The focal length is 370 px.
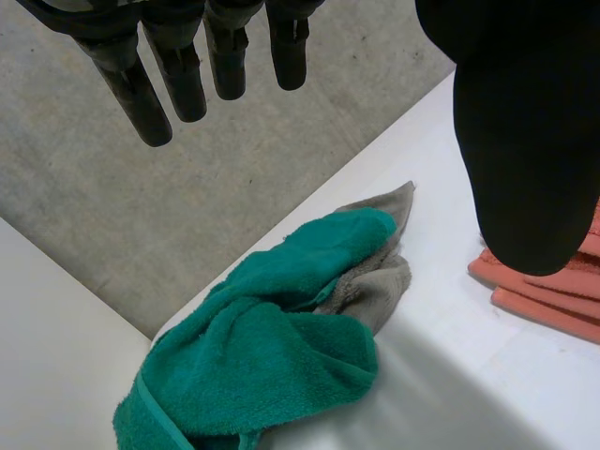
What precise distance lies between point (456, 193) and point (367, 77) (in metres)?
0.42

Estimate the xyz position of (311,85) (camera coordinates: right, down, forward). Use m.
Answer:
(0.020, -0.271, 0.699)

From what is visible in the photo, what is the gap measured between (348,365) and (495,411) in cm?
9.5

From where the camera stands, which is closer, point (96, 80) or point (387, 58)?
point (96, 80)

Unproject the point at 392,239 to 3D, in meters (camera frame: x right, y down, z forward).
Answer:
(0.096, 0.012, 0.385)

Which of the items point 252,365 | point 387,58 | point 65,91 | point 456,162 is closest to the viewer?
point 252,365

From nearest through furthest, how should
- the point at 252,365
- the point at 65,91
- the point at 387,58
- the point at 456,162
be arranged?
the point at 252,365 < the point at 456,162 < the point at 65,91 < the point at 387,58

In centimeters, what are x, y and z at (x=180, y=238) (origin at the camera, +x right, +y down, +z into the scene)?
(-23.0, 2.0, 70.3)

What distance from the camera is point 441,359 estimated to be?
0.26 m

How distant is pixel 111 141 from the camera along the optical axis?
2.075ft

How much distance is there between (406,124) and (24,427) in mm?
706

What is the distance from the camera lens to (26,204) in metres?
0.62

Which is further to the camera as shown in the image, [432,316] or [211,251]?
[211,251]

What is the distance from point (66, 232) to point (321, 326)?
56.7cm

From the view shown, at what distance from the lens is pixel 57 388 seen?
44.8 cm

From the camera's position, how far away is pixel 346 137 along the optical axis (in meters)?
0.74

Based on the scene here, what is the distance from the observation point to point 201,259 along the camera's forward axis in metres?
0.72

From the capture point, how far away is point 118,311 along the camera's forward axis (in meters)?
0.70

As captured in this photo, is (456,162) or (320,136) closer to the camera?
(456,162)

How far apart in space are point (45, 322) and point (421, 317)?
20.06 inches

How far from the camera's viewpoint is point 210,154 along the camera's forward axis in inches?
26.80

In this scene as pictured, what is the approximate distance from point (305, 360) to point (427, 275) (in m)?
0.14

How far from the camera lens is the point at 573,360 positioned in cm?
20.4
